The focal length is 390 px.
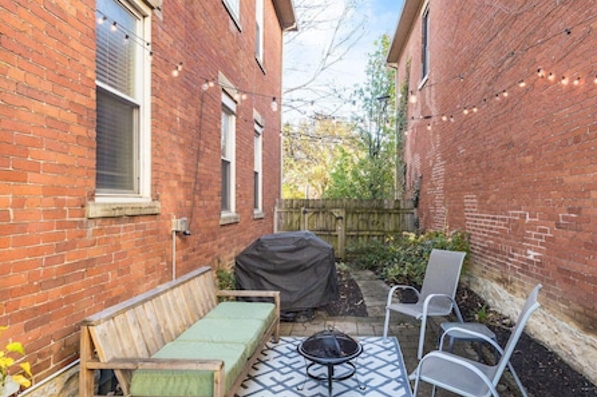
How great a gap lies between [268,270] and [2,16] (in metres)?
3.73

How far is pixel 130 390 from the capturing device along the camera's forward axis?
8.67ft

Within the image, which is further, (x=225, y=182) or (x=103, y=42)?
(x=225, y=182)

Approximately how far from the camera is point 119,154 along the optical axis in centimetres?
359

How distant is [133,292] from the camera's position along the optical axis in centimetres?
352

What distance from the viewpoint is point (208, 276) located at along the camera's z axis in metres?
4.48

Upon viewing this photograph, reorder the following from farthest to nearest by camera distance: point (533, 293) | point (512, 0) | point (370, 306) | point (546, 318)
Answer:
point (370, 306), point (512, 0), point (546, 318), point (533, 293)

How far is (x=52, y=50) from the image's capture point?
2651 mm

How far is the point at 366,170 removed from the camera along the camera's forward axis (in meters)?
11.6

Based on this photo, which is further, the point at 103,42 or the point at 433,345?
the point at 433,345

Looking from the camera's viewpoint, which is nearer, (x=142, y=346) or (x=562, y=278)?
(x=142, y=346)

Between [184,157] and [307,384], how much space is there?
2.77m

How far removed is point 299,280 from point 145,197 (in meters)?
2.28

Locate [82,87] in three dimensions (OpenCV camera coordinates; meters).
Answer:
(-1.46, -0.76, 2.94)

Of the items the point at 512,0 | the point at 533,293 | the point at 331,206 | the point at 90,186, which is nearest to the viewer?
the point at 533,293

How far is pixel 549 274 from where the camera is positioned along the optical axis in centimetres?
371

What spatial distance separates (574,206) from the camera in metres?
3.29

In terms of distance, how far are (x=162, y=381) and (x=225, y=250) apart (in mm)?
3613

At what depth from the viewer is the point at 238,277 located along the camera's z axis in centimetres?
535

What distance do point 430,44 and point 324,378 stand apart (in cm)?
830

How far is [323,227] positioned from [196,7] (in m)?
6.44

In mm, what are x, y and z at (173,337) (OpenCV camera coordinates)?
(-1005, 1147, 3363)

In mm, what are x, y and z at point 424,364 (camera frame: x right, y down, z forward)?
(906, 1185, 2691)
